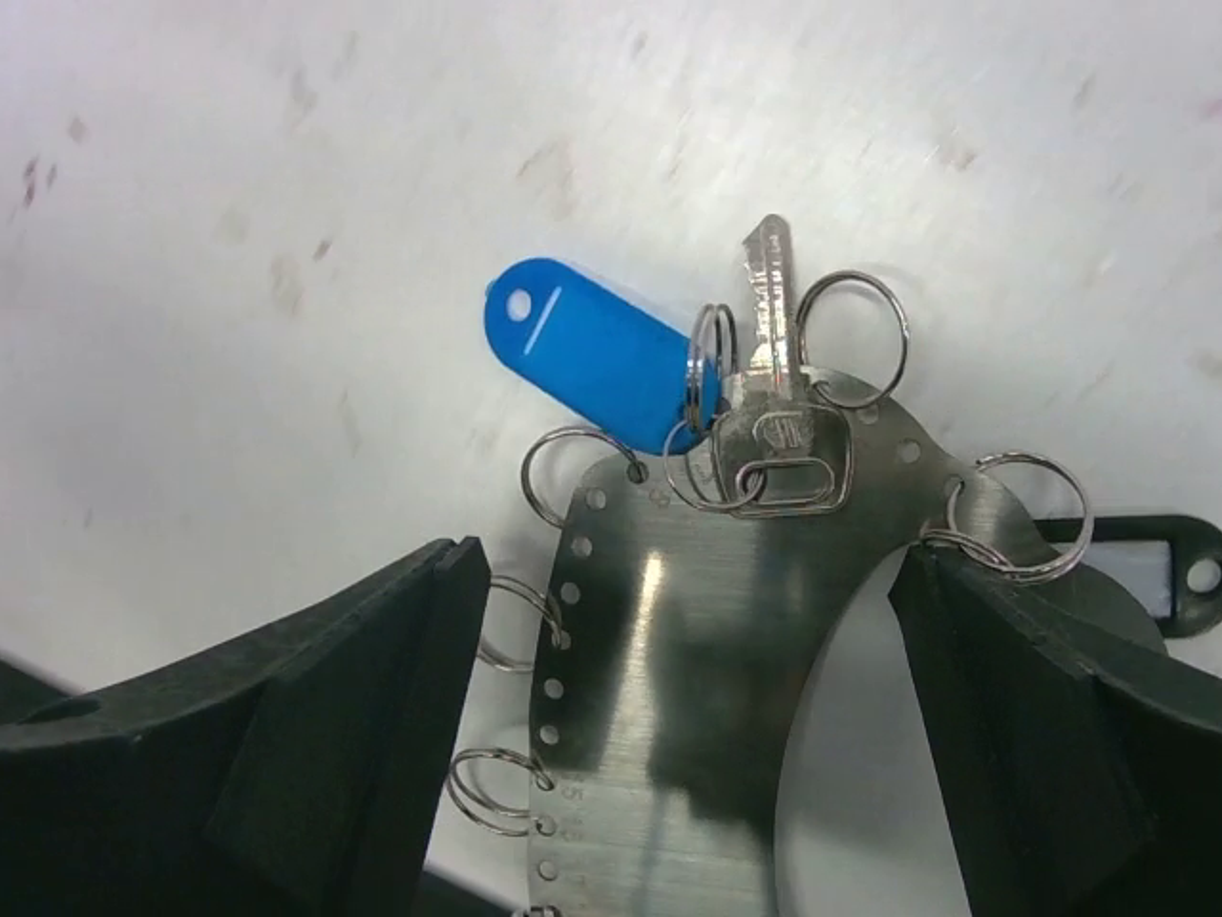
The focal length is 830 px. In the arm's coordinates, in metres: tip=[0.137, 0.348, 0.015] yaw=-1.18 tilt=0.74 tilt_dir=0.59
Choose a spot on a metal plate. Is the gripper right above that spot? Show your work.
Metal plate: at (705, 597)
Going straight down, the gripper lands at: (694, 554)
Offset right in the image ≈ 0.002 m
Offset up in the image ≈ -0.007 m
Image right, in the arm's axes = (cos(yaw), sin(yaw)) = (cos(-1.18), sin(-1.18)) = (0.381, -0.925)
Image up, in the arm's axes = (-sin(yaw), cos(yaw)) = (0.925, 0.381)
Move = offset right × image right + offset up × image up = 0.002 × (0.381, -0.925) + (-0.007) × (0.925, 0.381) = (-0.006, -0.005) m
Goal = tip + move = (0.137, 0.348) + (-0.006, -0.005) = (0.131, 0.343) m
Distance to move = √((-0.006)² + (-0.005)²) = 0.008 m
Lined up (within 0.02 m)? 0.008 < 0.02, so yes
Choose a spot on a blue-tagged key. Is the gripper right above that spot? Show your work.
Blue-tagged key: at (575, 339)
Going straight down, the gripper lands at: (694, 554)
Offset right in the image ≈ -0.022 m
Offset up in the image ≈ 0.039 m
Image right, in the arm's axes = (cos(yaw), sin(yaw)) = (cos(-1.18), sin(-1.18)) = (0.381, -0.925)
Image up, in the arm's axes = (-sin(yaw), cos(yaw)) = (0.925, 0.381)
Move = offset right × image right + offset up × image up = -0.022 × (0.381, -0.925) + 0.039 × (0.925, 0.381) = (0.028, 0.035) m
Goal = tip + move = (0.137, 0.348) + (0.028, 0.035) = (0.165, 0.383) m
Distance to move = √(0.028² + 0.035²) = 0.045 m
Lined up (within 0.02 m)? 0.045 ≥ 0.02, so no
